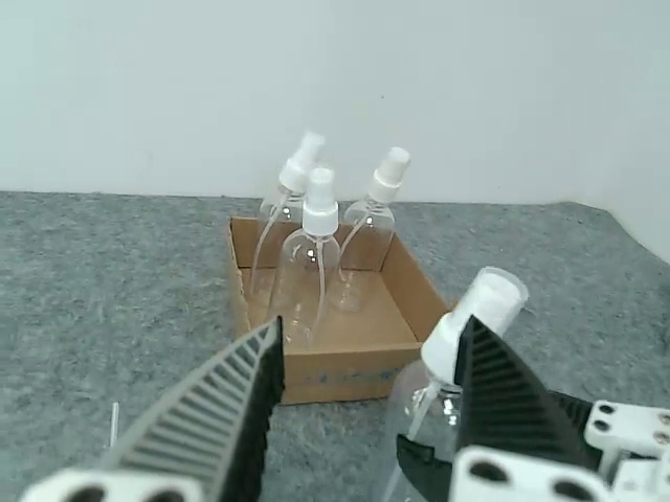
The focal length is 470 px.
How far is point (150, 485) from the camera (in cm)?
7.0
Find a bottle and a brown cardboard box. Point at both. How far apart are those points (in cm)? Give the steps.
Bottle: pixel (310, 251), depth ~ 31.4 cm
Brown cardboard box: pixel (357, 356), depth ~ 30.6 cm
Difference across the image ~ 7.5 cm
Depth difference = 31.4 - 30.6 = 0.8 cm
Distance = sqrt(difference across the image**2 + depth difference**2) = sqrt(7.5**2 + 0.8**2) = 7.5 cm
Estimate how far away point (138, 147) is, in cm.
46.9
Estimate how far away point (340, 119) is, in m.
0.53
